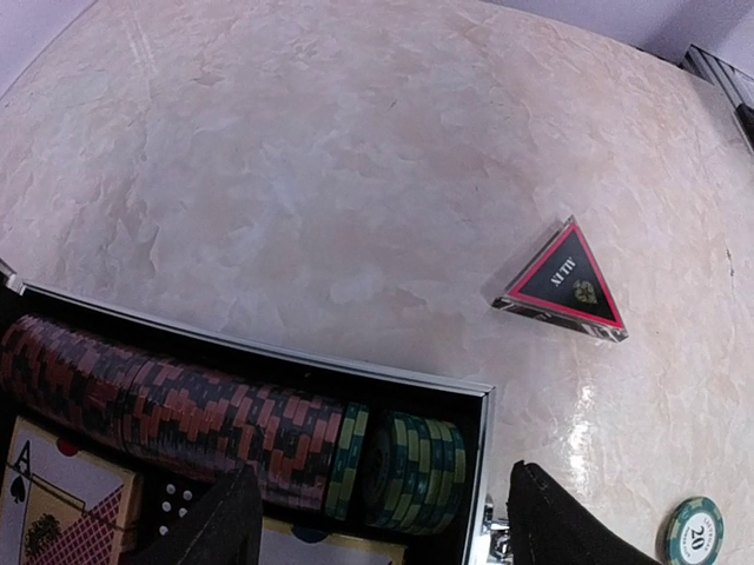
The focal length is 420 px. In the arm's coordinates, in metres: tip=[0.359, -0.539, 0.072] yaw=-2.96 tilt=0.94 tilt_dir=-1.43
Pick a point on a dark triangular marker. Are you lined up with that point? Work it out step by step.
Dark triangular marker: at (561, 288)
Going straight down, the gripper lands at: (380, 488)
Error right in the image ≈ 0.085 m
Error up in the image ≈ 0.080 m
Image right, in the arm's axes = (cos(yaw), sin(yaw)) = (cos(-2.96), sin(-2.96)) = (-0.984, -0.181)
Image up, in the arm's axes = (-sin(yaw), cos(yaw)) = (0.181, -0.984)
Move = error right · image right + error up · image up = 0.085 · (-0.984, -0.181) + 0.080 · (0.181, -0.984) = (-0.069, -0.094) m
Goal = tip + move = (0.359, -0.539) + (-0.069, -0.094) = (0.290, -0.633) m
Length of the move = √((-0.069)² + (-0.094)²) = 0.117 m
Lined up (within 0.02 m)? 0.117 ≥ 0.02, so no
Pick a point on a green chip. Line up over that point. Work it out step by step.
Green chip: at (695, 530)
Going straight down, the gripper lands at: (380, 488)
Error right in the image ≈ 0.148 m
Error up in the image ≈ -0.045 m
Image right, in the arm's axes = (cos(yaw), sin(yaw)) = (cos(-2.96), sin(-2.96)) = (-0.984, -0.181)
Image up, in the arm's axes = (-sin(yaw), cos(yaw)) = (0.181, -0.984)
Move = error right · image right + error up · image up = 0.148 · (-0.984, -0.181) + (-0.045) · (0.181, -0.984) = (-0.154, 0.017) m
Goal = tip + move = (0.359, -0.539) + (-0.154, 0.017) = (0.205, -0.522) m
Length of the move = √((-0.154)² + 0.017²) = 0.155 m
Already lined up (within 0.02 m)? 0.155 ≥ 0.02, so no
